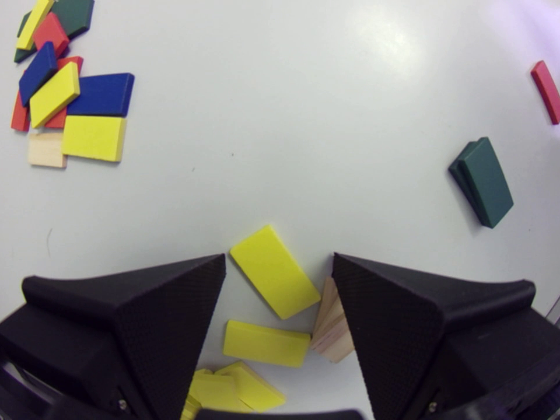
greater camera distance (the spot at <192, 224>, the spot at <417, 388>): The spot at <192, 224>
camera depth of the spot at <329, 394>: 0.13m
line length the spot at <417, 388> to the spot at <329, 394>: 0.11m
